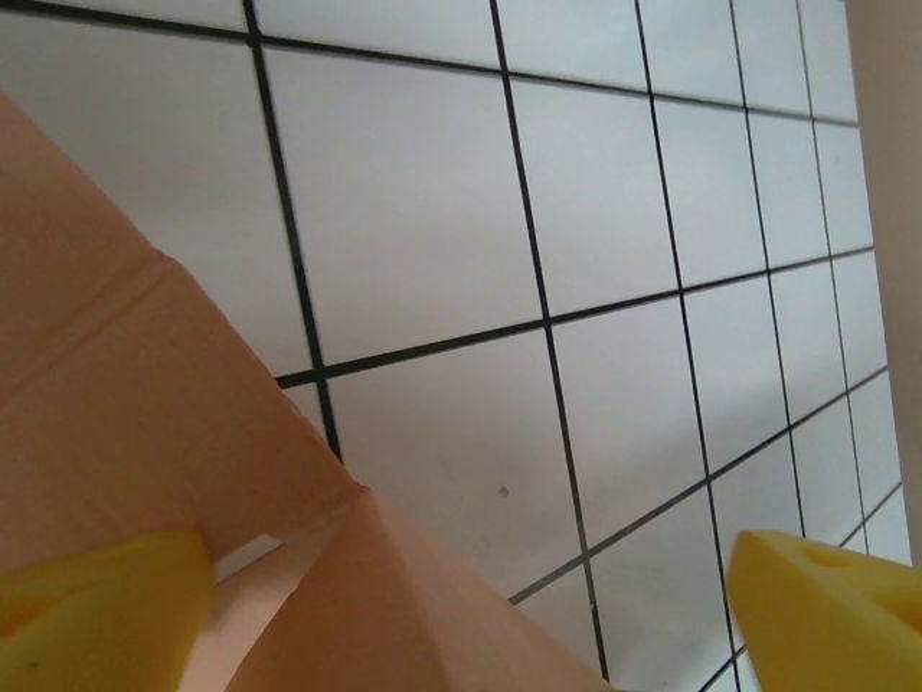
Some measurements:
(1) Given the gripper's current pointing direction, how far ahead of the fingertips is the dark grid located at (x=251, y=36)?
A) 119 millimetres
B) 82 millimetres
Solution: A) 119 millimetres
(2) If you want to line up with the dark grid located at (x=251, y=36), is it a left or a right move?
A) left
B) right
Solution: A) left
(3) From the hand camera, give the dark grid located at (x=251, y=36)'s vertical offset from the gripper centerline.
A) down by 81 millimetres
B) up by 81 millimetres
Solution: B) up by 81 millimetres
